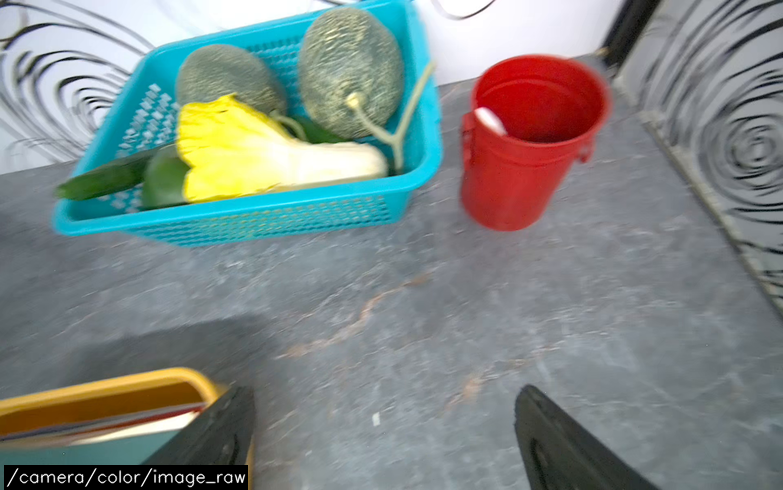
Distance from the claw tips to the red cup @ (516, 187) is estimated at 20.2 cm.
